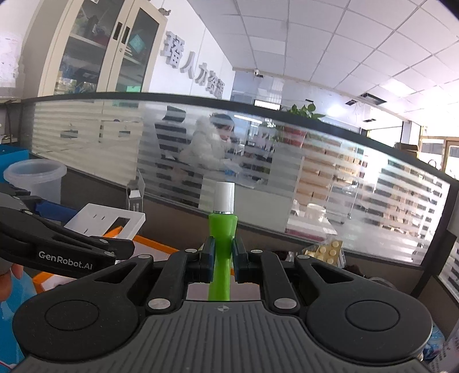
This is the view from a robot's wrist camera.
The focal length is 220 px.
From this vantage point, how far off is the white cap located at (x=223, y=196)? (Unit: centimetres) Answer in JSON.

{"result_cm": 15.5}

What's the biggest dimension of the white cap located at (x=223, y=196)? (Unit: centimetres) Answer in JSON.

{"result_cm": 2.2}

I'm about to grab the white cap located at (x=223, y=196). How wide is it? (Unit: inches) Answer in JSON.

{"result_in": 0.6}

